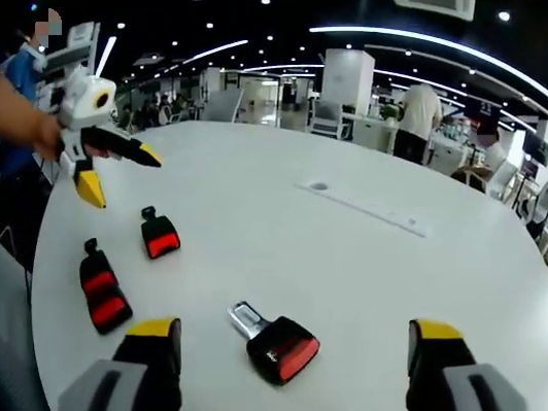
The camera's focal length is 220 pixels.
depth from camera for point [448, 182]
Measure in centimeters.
63.4 centimeters, roughly.
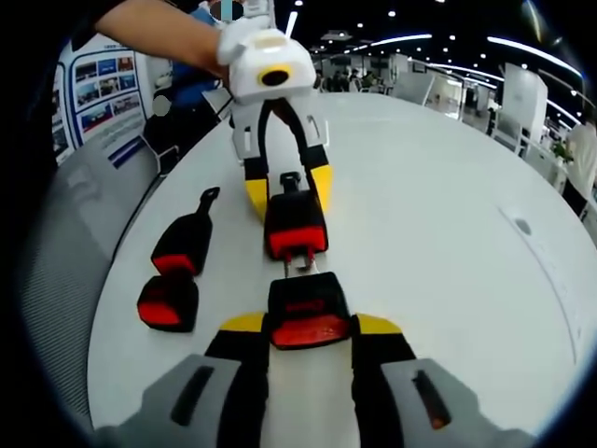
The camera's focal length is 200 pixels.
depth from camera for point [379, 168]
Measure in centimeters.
27.8 centimeters, roughly.
